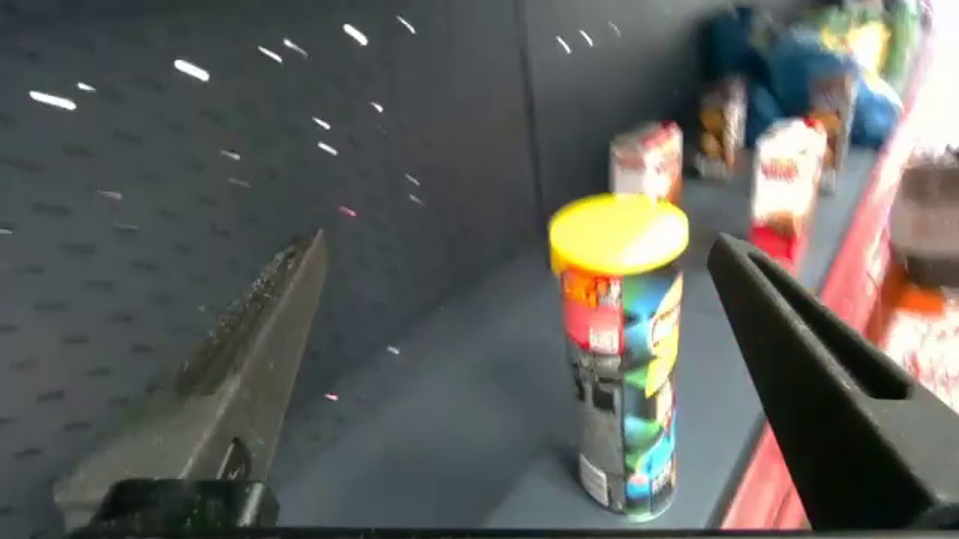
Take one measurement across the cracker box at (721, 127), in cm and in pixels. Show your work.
Actual size ≈ 7.4 cm
Opposite edges: (701, 125), (743, 130)
Apparent size = √((743 − 701)² + (130 − 125)²) = 42 px
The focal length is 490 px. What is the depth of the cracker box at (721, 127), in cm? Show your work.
Distance = focal length × actual size ÷ apparent size = 490 × 7.4 ÷ 42 = 86.3 cm
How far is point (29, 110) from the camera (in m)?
0.255
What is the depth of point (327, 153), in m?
0.378
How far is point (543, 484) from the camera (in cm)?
37.3
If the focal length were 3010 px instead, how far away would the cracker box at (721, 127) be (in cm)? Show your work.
Distance = focal length × actual size ÷ apparent size = 3010 × 7.4 ÷ 42 = 530.3 cm
